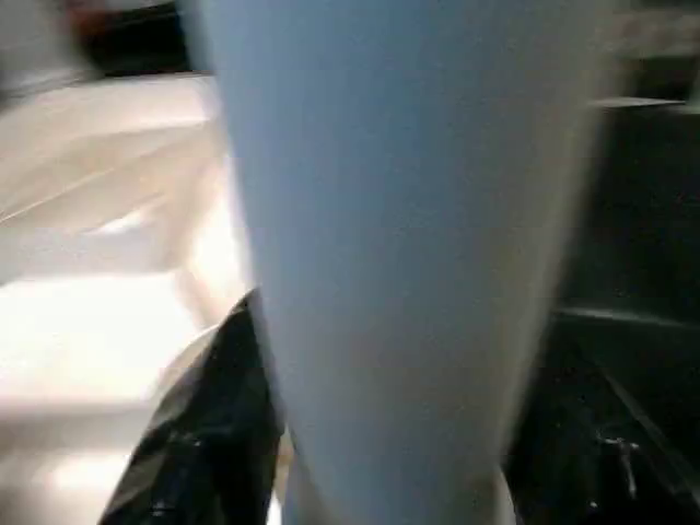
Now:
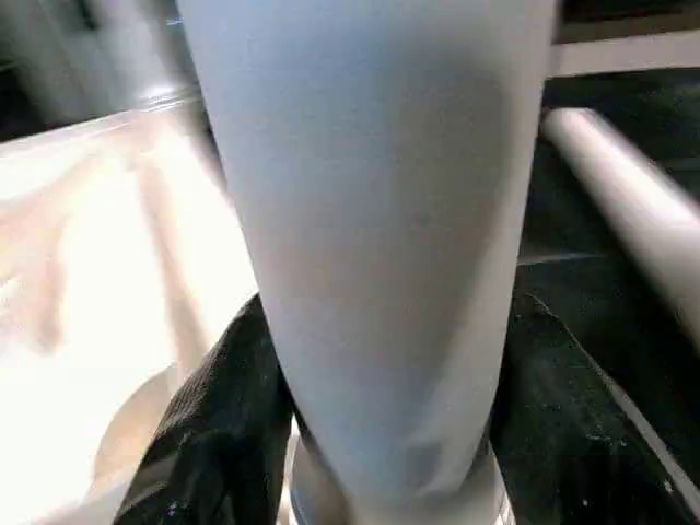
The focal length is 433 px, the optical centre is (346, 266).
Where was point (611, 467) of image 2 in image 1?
on the gripper
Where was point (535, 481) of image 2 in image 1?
on the gripper
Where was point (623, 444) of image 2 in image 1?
on the gripper
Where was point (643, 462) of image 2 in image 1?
on the gripper
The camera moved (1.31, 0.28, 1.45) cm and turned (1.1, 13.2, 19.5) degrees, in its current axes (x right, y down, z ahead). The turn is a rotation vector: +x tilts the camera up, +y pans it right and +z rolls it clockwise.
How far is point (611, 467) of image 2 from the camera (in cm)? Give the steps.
In image 1: it moves with the camera, so can't triangulate
Depth ~ 5.4 cm
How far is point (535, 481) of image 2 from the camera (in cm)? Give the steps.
In image 1: it moves with the camera, so can't triangulate
Depth ~ 6.7 cm
